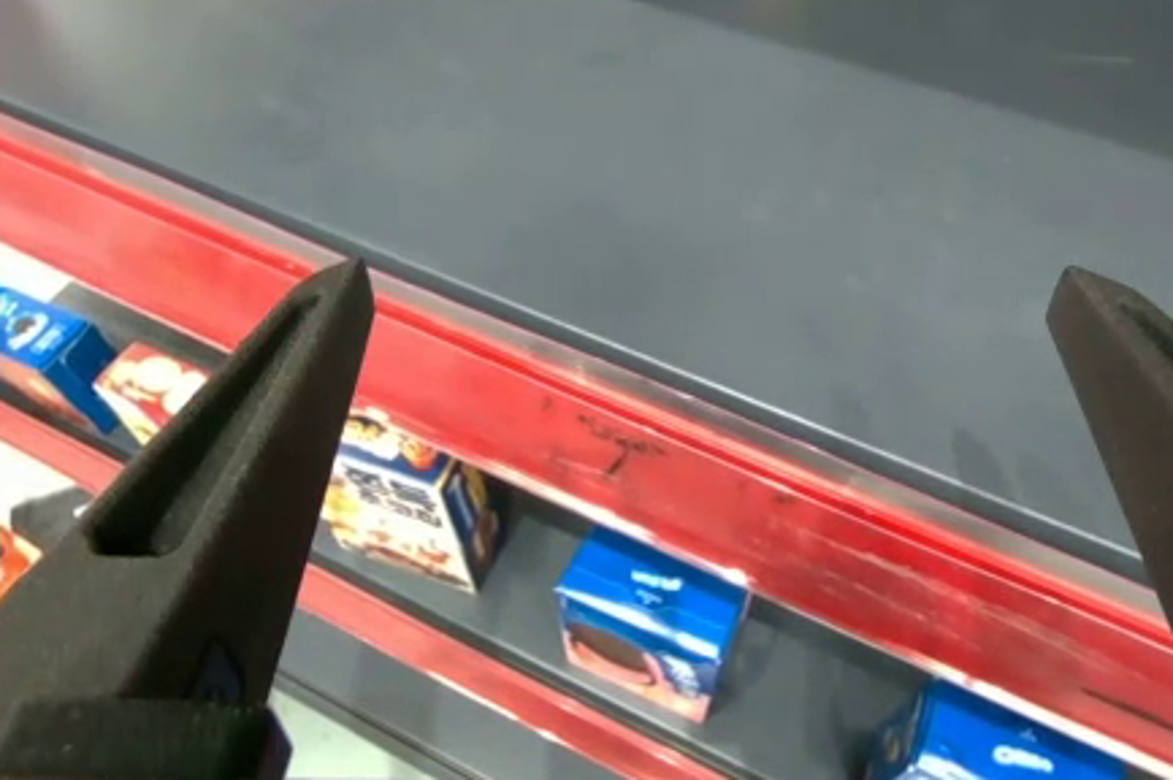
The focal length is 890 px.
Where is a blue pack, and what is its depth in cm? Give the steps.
Position in the image: (23, 342)
Edge pixels: (2, 380), (43, 301)
Apparent size = sqrt((43 - 2)**2 + (380 - 301)**2) = 89 px
True size ~ 6.7 cm
Distance from the camera = focal length * true size / apparent size = 890 * 6.7 / 89 = 67.0 cm
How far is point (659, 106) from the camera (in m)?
0.321
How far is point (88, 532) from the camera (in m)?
0.077
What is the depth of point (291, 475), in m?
0.096
